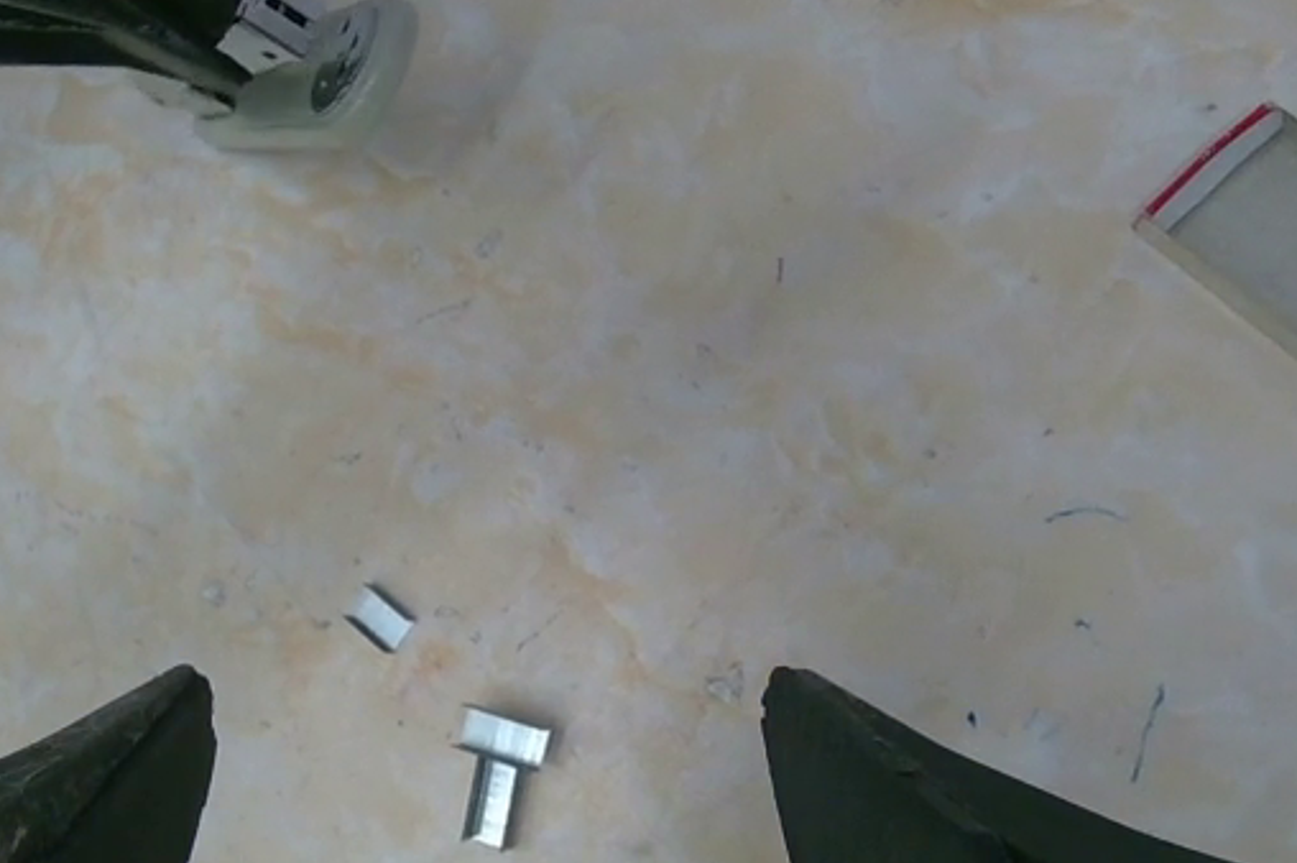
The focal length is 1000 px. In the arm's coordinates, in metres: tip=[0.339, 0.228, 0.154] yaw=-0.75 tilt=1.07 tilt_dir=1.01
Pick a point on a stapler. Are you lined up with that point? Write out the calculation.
Stapler: at (317, 60)
Spot straight below the gripper: (663, 703)
Error right in the picture ≈ -0.063 m
Error up in the picture ≈ 0.149 m
Picture right, in the arm's axes = (cos(yaw), sin(yaw)) = (cos(-0.75), sin(-0.75)) = (0.732, -0.682)
Picture up, in the arm's axes = (-sin(yaw), cos(yaw)) = (0.682, 0.732)
Move = error right * picture right + error up * picture up = -0.063 * (0.732, -0.682) + 0.149 * (0.682, 0.732) = (0.056, 0.152) m
Goal = tip + move = (0.339, 0.228) + (0.056, 0.152) = (0.395, 0.380) m
Length of the move = sqrt(0.056^2 + 0.152^2) = 0.162 m
Lined up (within 0.02 m)? 0.162 >= 0.02, so no
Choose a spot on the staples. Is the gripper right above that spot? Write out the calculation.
Staples: at (501, 744)
Spot straight below the gripper: (663, 703)
Error right in the picture ≈ -0.045 m
Error up in the picture ≈ -0.012 m
Picture right, in the arm's axes = (cos(yaw), sin(yaw)) = (cos(-0.75), sin(-0.75)) = (0.732, -0.682)
Picture up, in the arm's axes = (-sin(yaw), cos(yaw)) = (0.682, 0.732)
Move = error right * picture right + error up * picture up = -0.045 * (0.732, -0.682) + (-0.012) * (0.682, 0.732) = (-0.041, 0.022) m
Goal = tip + move = (0.339, 0.228) + (-0.041, 0.022) = (0.298, 0.250) m
Length of the move = sqrt((-0.041)^2 + 0.022^2) = 0.047 m
Lined up (within 0.02 m)? 0.047 >= 0.02, so no
